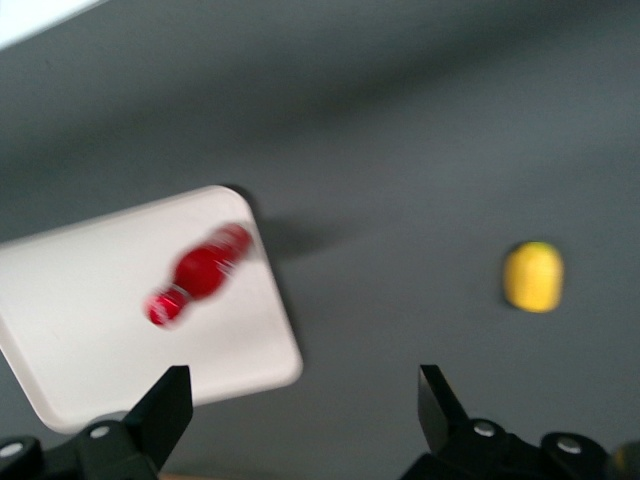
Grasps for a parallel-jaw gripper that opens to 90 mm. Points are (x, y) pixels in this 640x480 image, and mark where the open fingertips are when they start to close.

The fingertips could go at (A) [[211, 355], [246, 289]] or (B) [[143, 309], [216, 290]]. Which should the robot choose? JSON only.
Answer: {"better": "B", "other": "misses"}

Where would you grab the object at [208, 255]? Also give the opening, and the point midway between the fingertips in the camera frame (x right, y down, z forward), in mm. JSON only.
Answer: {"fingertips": [[160, 260], [200, 327]], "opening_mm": 66, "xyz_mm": [-121, 45, 322]}

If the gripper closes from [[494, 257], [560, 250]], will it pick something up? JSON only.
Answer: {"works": true}

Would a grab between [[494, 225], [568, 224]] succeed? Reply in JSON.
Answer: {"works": false, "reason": "misses"}

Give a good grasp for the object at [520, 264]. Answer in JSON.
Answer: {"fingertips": [[491, 266], [561, 282]]}

